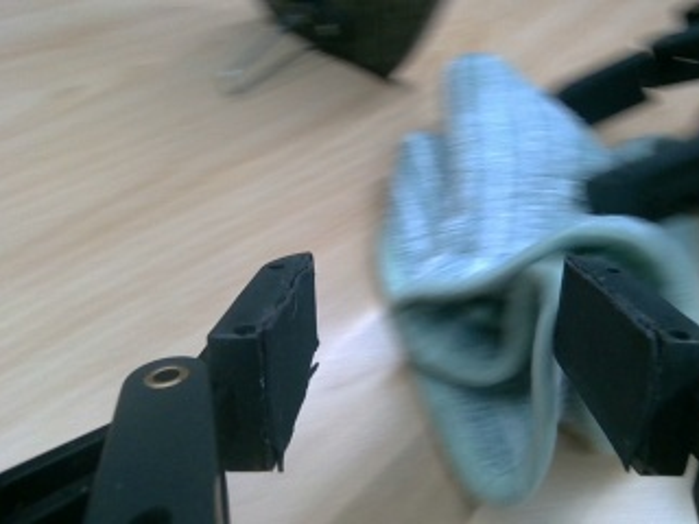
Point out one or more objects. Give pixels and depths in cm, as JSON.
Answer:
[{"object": "towel", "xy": [496, 219], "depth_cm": 15.2}]

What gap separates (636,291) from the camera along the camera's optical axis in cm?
7.7

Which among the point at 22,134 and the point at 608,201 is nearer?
the point at 608,201

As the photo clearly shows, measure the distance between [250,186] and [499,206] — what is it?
4.38 inches

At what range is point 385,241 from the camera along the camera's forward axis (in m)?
0.185

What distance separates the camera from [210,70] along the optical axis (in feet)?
0.917

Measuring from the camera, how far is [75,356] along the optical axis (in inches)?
6.27

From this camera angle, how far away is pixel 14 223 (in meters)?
0.198

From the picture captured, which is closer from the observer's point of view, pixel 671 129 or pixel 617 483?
pixel 617 483

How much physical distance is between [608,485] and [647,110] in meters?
0.224

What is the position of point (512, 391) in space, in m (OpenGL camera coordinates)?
(0.050, -0.040, -0.142)

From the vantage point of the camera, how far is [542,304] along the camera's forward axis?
0.369 feet

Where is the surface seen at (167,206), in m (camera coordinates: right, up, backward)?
(-0.076, 0.023, -0.205)

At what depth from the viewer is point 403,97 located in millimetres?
264

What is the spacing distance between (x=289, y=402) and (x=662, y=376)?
0.189 ft

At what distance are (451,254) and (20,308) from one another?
0.484ft

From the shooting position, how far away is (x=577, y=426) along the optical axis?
0.138m

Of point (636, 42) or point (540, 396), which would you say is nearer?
point (540, 396)
